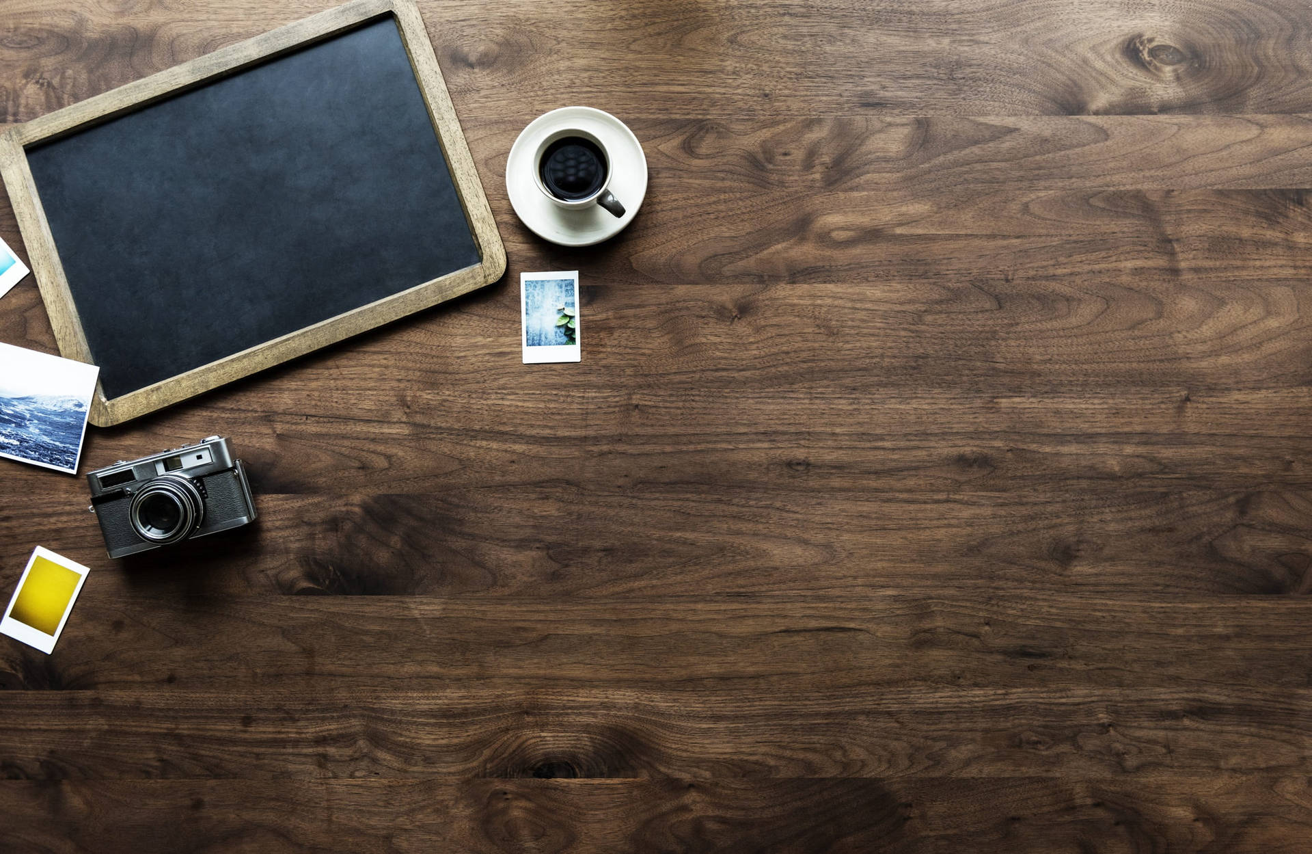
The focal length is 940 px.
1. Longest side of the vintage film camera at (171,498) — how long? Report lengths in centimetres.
I'd put the vintage film camera at (171,498) at 14.1 cm.
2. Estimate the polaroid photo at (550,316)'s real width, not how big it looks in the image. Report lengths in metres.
Around 0.054 m across.
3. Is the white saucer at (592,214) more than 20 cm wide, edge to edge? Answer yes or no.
No
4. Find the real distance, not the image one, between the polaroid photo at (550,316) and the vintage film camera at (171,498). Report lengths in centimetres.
I get 37.2 cm.
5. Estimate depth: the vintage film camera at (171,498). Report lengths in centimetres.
Somewhere near 82.9 cm.
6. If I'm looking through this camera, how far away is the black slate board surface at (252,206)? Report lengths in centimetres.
88.2 cm, roughly.
